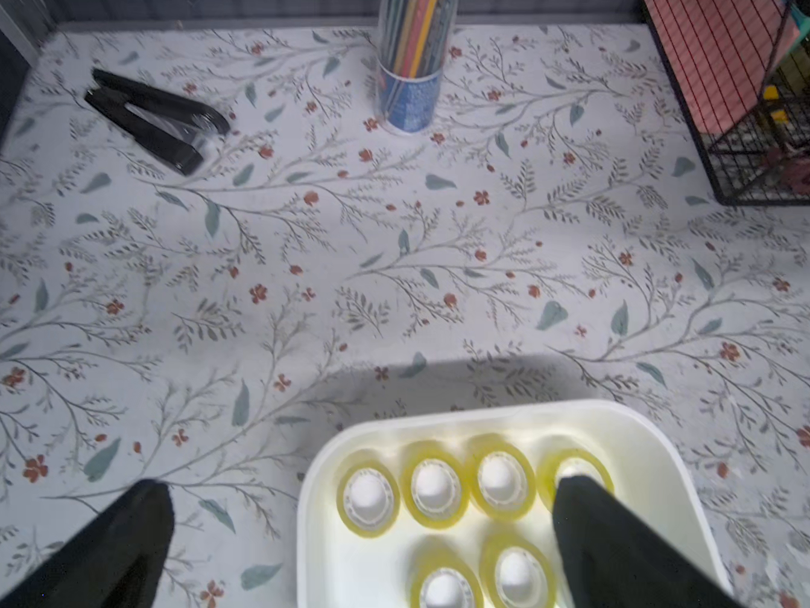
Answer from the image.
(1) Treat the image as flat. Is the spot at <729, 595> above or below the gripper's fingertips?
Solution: In the image, the spot at <729, 595> is below the gripper's fingertips.
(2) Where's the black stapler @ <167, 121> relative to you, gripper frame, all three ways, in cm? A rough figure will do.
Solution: I'd say 20 cm to the left, 2 cm up and 38 cm forward.
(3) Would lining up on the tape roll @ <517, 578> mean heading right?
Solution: yep
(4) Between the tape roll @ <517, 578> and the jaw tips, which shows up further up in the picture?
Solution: In the picture, the jaw tips appear further up.
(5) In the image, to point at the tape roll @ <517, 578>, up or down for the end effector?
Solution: Go down.
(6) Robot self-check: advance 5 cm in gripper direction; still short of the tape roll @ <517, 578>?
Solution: yep
